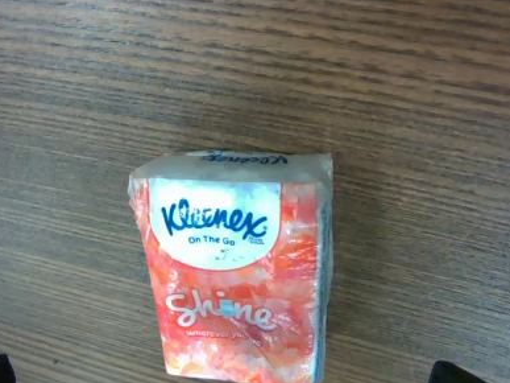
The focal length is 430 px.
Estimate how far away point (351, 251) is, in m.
0.137
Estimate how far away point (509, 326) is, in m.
0.134
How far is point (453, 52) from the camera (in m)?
0.105
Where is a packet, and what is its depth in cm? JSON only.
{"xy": [231, 206], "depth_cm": 10.6}
